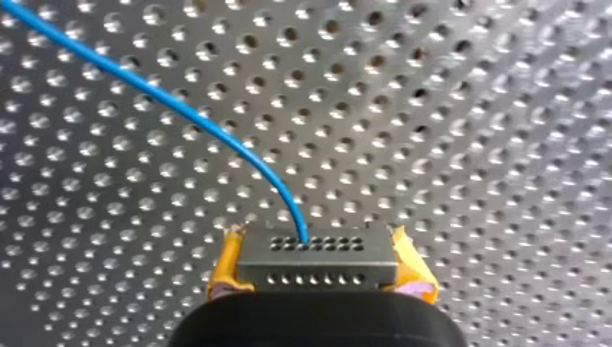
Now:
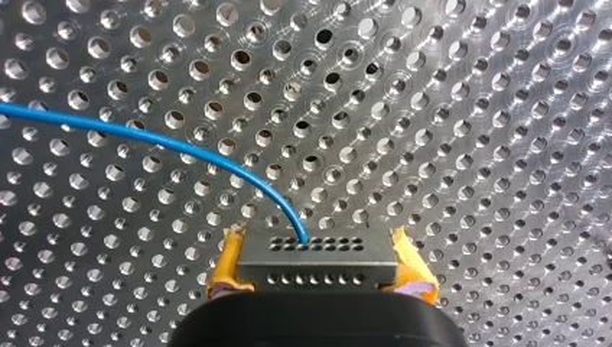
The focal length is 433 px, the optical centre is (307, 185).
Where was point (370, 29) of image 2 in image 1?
out of view
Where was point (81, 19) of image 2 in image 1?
out of view
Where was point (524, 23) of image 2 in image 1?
out of view
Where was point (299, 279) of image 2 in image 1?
moved
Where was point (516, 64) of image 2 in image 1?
out of view
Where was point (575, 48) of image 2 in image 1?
out of view
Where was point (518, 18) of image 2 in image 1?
out of view
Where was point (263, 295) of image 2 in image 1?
on the gripper
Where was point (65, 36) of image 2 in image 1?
out of view
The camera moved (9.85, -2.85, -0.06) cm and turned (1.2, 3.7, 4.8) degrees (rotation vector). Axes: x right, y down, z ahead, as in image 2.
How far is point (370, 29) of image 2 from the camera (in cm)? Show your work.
Same point in image 1: out of view, so can't triangulate
Depth ≈ 19.9 cm
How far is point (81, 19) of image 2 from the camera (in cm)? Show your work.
Same point in image 1: out of view, so can't triangulate
Depth ≈ 19.0 cm
